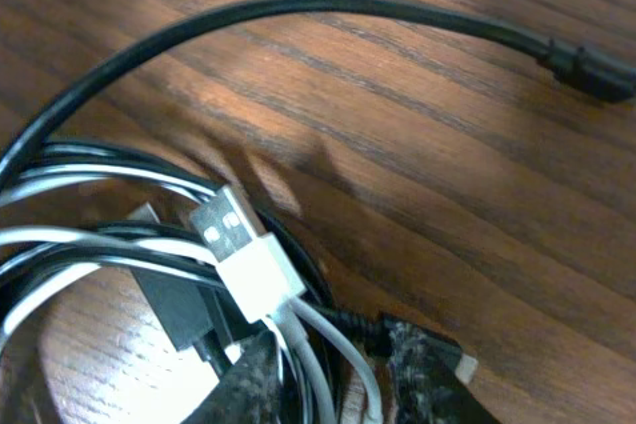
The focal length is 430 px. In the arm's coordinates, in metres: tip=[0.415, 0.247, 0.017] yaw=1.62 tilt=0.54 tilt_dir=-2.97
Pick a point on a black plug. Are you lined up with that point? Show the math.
Black plug: pixel (582, 67)
Going straight down, the gripper lands at: (328, 377)
Offset right in the picture ~ 0.064 m
Offset up in the picture ~ 0.075 m
Picture right, in the arm's axes = (cos(yaw), sin(yaw)) = (cos(1.62), sin(1.62)) = (-0.049, 0.999)
Picture up, in the arm's axes = (-sin(yaw), cos(yaw)) = (-0.999, -0.049)
Move = offset right * picture right + offset up * picture up = 0.064 * (-0.049, 0.999) + 0.075 * (-0.999, -0.049) = (-0.078, 0.060) m
Goal = tip + move = (0.415, 0.247) + (-0.078, 0.060) = (0.337, 0.307) m
Length of the move = sqrt((-0.078)**2 + 0.060**2) = 0.098 m
Lined up (within 0.02 m)? 0.098 >= 0.02, so no
